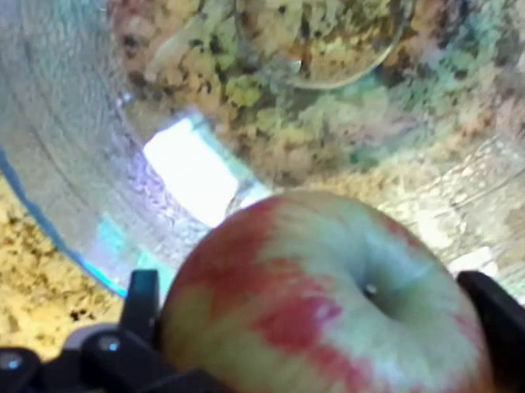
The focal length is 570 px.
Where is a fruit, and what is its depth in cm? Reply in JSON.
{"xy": [317, 312], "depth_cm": 11.3}
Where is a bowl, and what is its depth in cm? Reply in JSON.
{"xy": [506, 131], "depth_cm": 31.1}
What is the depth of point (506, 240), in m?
0.296
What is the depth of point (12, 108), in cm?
21.6
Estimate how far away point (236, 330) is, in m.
0.114
